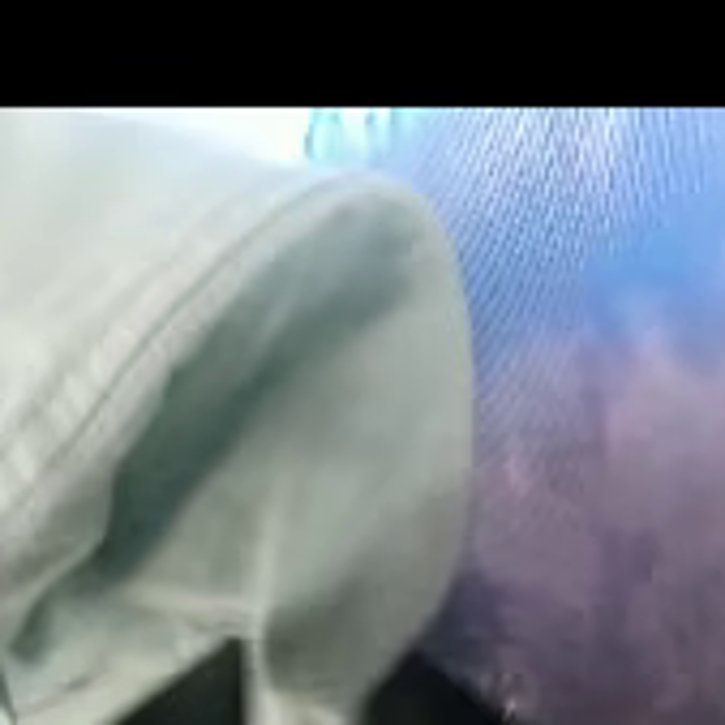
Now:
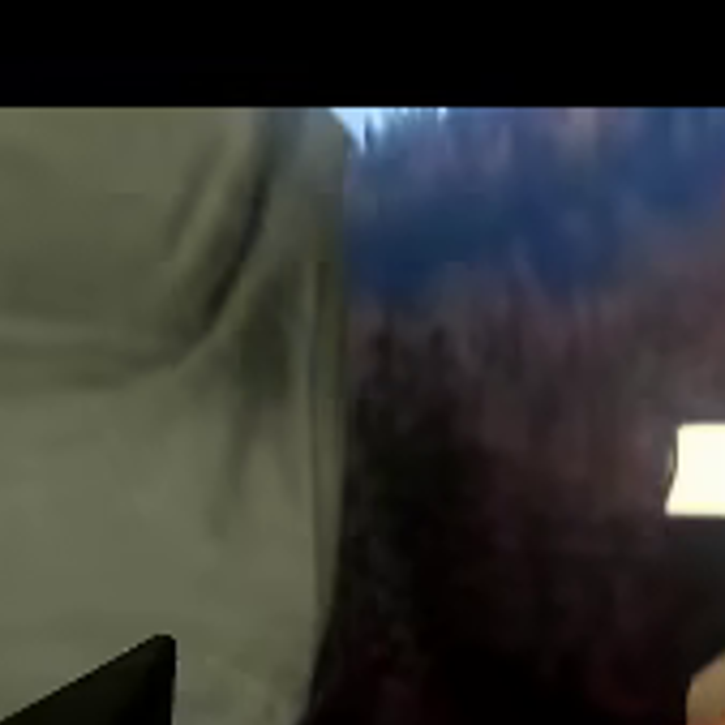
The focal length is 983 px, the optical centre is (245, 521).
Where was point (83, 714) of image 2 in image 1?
on the gripper
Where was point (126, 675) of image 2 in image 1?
on the gripper
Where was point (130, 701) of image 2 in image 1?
on the gripper
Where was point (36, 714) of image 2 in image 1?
on the gripper
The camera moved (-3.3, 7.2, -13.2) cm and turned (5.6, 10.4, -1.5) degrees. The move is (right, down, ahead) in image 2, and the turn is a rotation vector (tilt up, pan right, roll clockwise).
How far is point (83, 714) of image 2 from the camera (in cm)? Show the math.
Match in image 1: it moves with the camera, so can't triangulate
Depth by eye: about 12.9 cm
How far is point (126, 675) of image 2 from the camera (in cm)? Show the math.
Match in image 1: it moves with the camera, so can't triangulate
Depth by eye: about 14.4 cm
